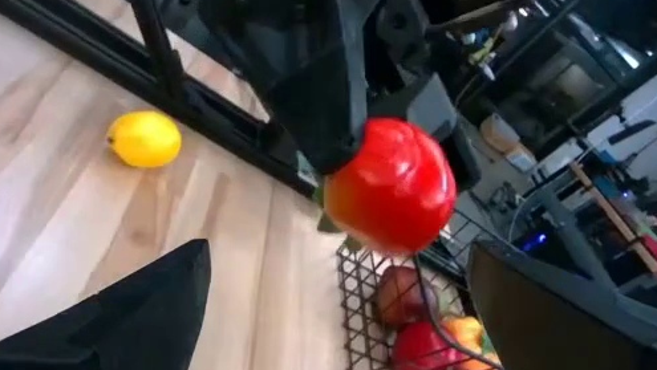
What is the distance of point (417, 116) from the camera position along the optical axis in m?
0.16

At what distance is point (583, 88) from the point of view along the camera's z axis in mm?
4518

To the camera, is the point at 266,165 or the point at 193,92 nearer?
the point at 193,92

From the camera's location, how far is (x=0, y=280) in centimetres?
26.2

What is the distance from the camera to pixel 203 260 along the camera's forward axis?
98 mm

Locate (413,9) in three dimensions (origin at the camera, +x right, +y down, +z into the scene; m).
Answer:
(0.033, -0.067, 0.169)

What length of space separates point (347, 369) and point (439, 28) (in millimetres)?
336

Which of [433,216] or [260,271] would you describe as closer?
[433,216]

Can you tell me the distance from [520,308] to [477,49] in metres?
4.14

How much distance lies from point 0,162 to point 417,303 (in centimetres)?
40.2

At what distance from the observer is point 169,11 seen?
2.23m

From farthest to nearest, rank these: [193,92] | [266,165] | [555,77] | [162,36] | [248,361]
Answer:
1. [555,77]
2. [266,165]
3. [193,92]
4. [162,36]
5. [248,361]

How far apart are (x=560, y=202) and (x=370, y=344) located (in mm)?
3674

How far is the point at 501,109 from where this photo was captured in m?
4.76

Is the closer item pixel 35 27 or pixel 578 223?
pixel 35 27

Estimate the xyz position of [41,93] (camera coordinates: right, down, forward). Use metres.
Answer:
(-0.262, -0.084, 0.383)

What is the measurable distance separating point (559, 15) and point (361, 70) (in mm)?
4934

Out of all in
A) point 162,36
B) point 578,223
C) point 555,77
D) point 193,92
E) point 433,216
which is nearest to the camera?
point 433,216

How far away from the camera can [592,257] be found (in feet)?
9.80

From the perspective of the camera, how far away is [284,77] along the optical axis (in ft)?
0.39

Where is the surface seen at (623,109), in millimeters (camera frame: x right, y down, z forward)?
(2922, -750, 4394)

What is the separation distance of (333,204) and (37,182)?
31.7 cm

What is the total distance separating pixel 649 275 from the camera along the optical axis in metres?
2.76
